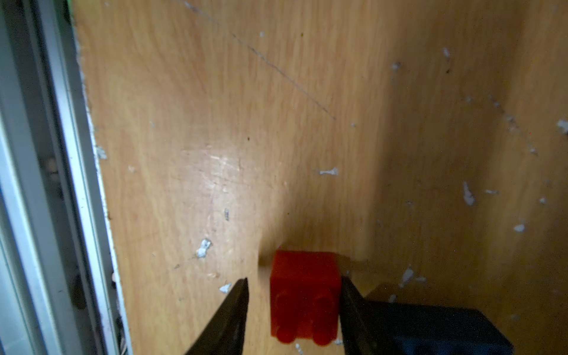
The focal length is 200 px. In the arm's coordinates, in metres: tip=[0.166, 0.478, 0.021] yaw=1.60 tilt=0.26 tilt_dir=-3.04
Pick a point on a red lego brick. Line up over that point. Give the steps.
Red lego brick: at (304, 285)
Where the gripper would land: (288, 289)
Gap right in the picture ≈ 0.007 m
Gap up in the picture ≈ 0.006 m
Picture right, in the arm's axes = (cos(yaw), sin(yaw)) = (cos(1.60), sin(1.60)) = (-0.029, 1.000)
Picture up, in the arm's axes = (-sin(yaw), cos(yaw)) = (-1.000, -0.029)
Move = gap right * picture right + gap up * picture up = 0.007 * (-0.029, 1.000) + 0.006 * (-1.000, -0.029) = (-0.006, 0.007) m
Target = tip + move = (0.166, 0.478) + (-0.006, 0.007) = (0.160, 0.485) m
Distance to move = sqrt((-0.006)^2 + 0.007^2) = 0.009 m
Lined up already (within 0.02 m)? 0.009 < 0.02, so yes
